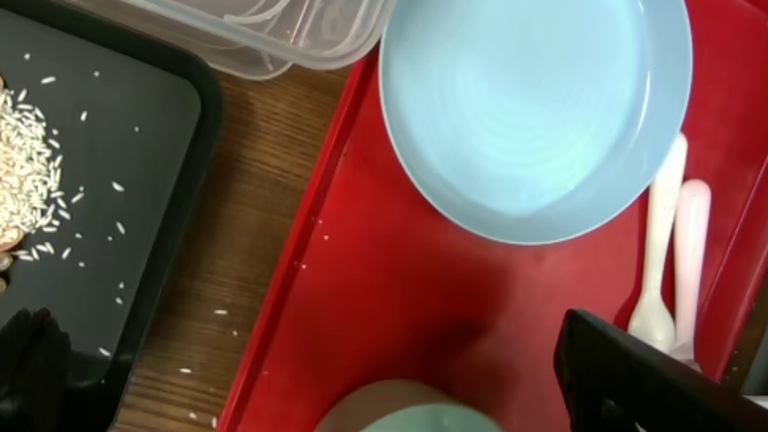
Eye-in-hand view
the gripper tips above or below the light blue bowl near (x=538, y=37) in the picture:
below
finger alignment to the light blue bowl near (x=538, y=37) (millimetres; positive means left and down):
[-126, -6]
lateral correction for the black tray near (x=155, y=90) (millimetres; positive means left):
76
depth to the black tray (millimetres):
249
